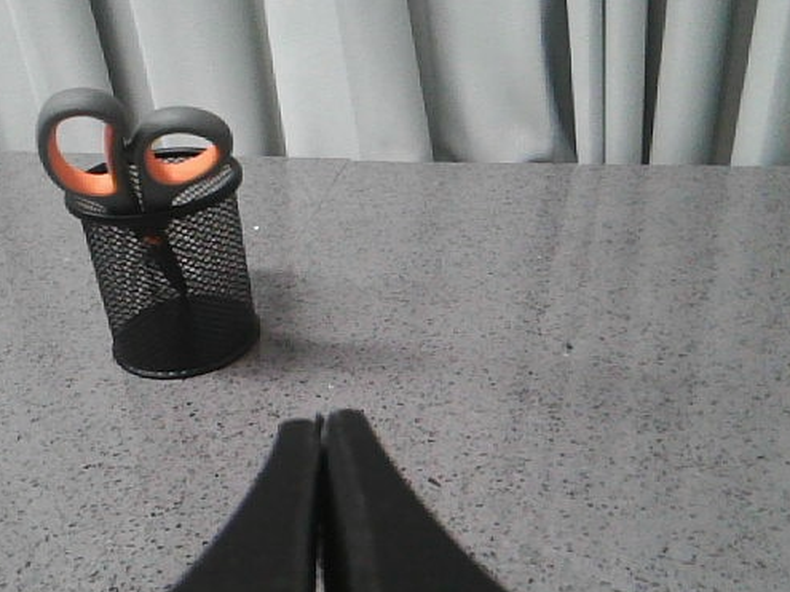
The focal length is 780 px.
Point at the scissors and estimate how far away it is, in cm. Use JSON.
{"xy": [109, 193], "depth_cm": 34.6}
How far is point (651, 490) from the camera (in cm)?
31.5
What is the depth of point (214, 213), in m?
0.380
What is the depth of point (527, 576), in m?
0.284
